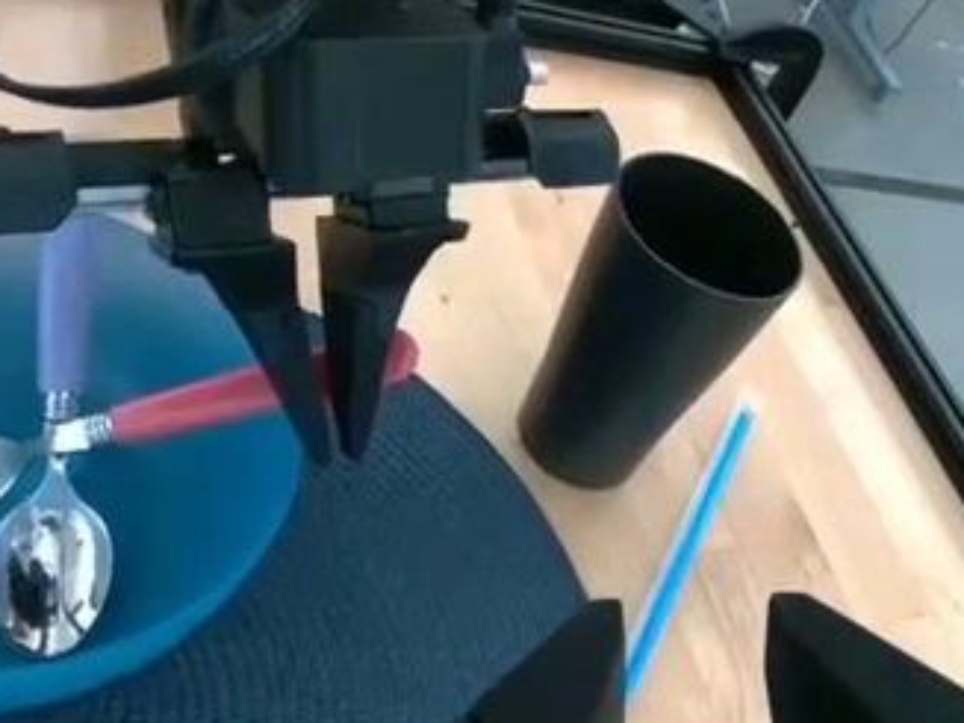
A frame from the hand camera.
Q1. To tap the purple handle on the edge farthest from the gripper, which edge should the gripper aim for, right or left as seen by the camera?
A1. Left.

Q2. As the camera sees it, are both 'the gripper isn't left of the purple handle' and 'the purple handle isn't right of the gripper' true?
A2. Yes.

